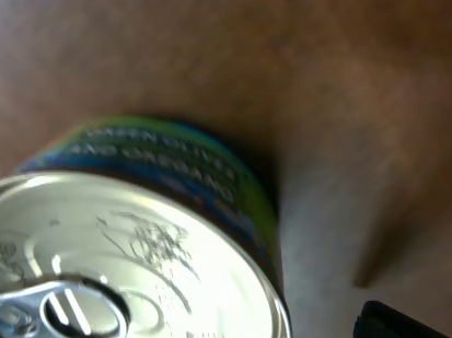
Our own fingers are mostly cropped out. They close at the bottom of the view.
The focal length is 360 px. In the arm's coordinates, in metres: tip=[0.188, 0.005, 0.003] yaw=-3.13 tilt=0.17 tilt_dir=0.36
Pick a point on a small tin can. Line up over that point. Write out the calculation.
Small tin can: pixel (117, 295)
Where the gripper would land: (181, 323)
Error right in the image ≈ -0.011 m
Error up in the image ≈ 0.024 m
Image right, in the arm's axes = (cos(yaw), sin(yaw)) = (cos(-3.13), sin(-3.13)) = (-1.000, -0.012)
Image up, in the arm's axes = (-sin(yaw), cos(yaw)) = (0.012, -1.000)
Move = error right × image right + error up × image up = -0.011 × (-1.000, -0.012) + 0.024 × (0.012, -1.000) = (0.011, -0.024) m
Target = tip + move = (0.188, 0.005) + (0.011, -0.024) = (0.199, -0.019) m
Distance to move = √(0.011² + (-0.024)²) = 0.026 m
Lined up already (within 0.02 m)? 0.026 ≥ 0.02, so no
